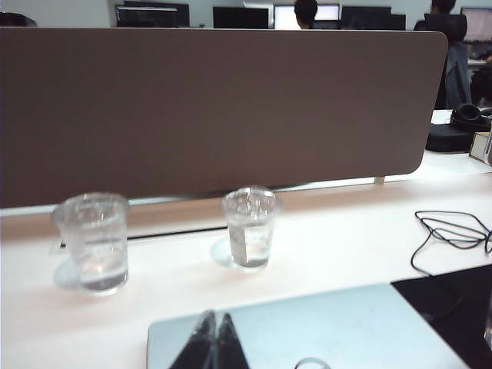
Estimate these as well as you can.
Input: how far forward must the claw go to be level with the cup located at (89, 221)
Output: 307 mm.
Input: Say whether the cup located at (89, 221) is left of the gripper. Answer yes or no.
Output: Yes.
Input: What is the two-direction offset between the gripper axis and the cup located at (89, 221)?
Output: Left by 204 mm, down by 180 mm.
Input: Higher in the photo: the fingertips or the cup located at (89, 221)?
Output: The cup located at (89, 221).
